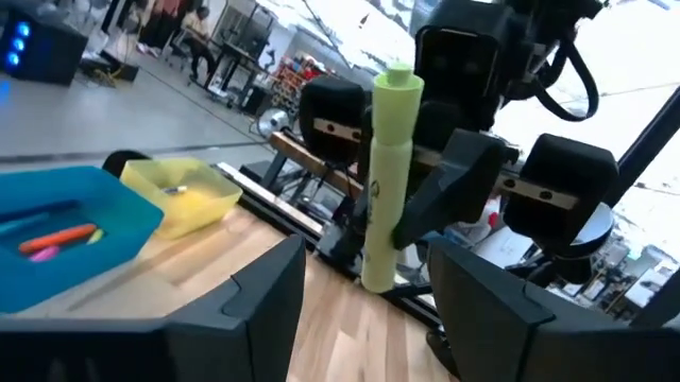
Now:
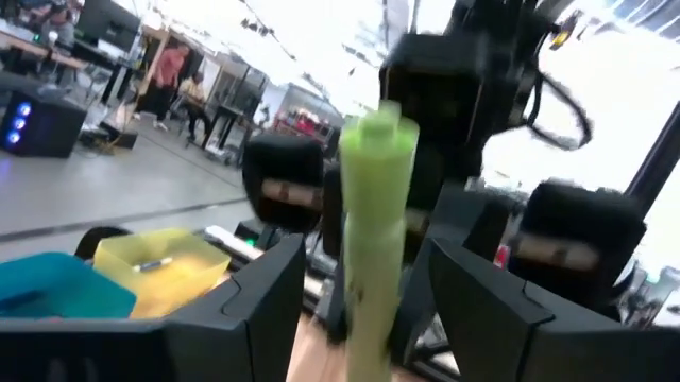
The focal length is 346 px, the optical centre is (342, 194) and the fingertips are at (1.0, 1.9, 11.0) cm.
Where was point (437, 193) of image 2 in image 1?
[449, 134]
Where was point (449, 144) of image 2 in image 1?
[467, 97]
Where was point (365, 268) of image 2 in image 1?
[383, 168]
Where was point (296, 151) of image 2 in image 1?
[347, 95]
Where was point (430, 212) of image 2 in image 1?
[441, 151]
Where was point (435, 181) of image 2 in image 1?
[450, 121]
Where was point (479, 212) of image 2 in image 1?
[481, 152]
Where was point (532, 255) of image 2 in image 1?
[522, 193]
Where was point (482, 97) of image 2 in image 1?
[499, 59]
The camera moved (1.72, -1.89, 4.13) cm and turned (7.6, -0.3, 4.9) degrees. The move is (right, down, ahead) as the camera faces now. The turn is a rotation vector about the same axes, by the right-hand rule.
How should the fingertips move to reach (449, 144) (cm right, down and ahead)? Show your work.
In image 1: (467, 97)
Lens distortion: small, but the point shifts too little to triangulate reliably
Depth ≈ 18.0 cm
Right of the camera = (x - centre x) · depth / focal length = (449 - 342) · 18.0 / 346 = 5.6 cm
Down from the camera = (y - centre y) · depth / focal length = (144 - 194) · 18.0 / 346 = -2.6 cm
From the fingertips = (right, down, depth) - fingertips = (5.6, -2.6, 18.0) - (1.0, 1.9, 11.0) = (4.6, -4.5, 7.0) cm
Would the fingertips close on that exact spot? no
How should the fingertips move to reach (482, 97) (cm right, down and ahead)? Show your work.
In image 1: (499, 59)
Lens distortion: small
With the camera's turn undone = (499, 59) rotated by (-7.6, 0.3, -4.9) degrees = (485, 97)
Parallax in x = 485 - 482 = 3 px, too small to triangulate
Depth ≈ 16.0 cm
Right of the camera = (x - centre x) · depth / focal length = (482 - 342) · 16.0 / 346 = 6.5 cm
Down from the camera = (y - centre y) · depth / focal length = (97 - 194) · 16.0 / 346 = -4.5 cm
From the fingertips = (right, down, depth) - fingertips = (6.5, -4.5, 16.0) - (1.0, 1.9, 11.0) = (5.5, -6.4, 5.0) cm
Would the fingertips close on that exact spot? no
